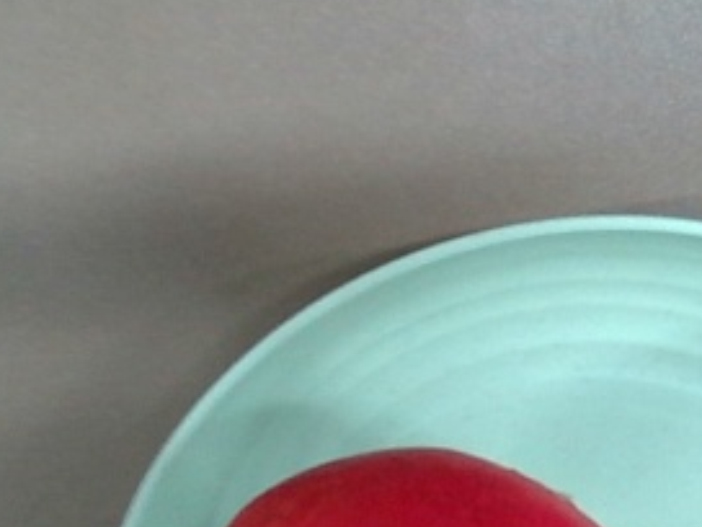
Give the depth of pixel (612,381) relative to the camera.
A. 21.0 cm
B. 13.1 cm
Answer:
A.
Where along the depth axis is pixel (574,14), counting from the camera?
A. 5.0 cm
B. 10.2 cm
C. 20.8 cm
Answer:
C.
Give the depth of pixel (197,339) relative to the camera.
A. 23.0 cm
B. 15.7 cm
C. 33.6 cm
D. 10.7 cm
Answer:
A.
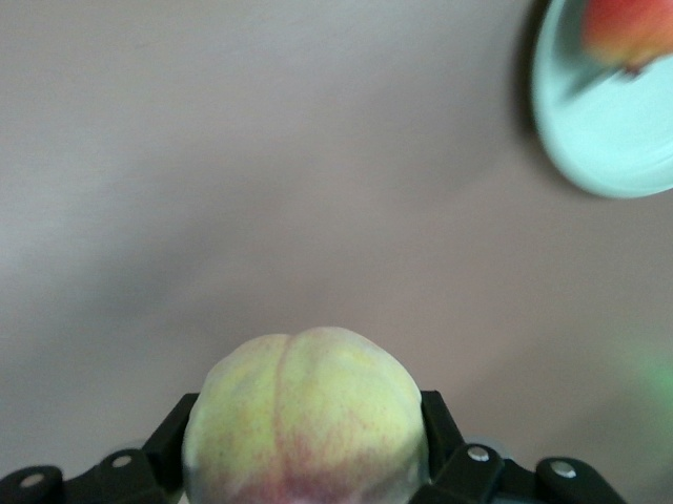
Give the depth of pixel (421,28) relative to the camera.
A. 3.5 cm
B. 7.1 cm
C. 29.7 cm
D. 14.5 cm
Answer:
C.
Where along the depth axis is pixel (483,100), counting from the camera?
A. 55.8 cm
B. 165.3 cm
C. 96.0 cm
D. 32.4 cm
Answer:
D.
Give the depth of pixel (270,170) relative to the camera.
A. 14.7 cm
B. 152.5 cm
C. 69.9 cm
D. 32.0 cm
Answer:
D.
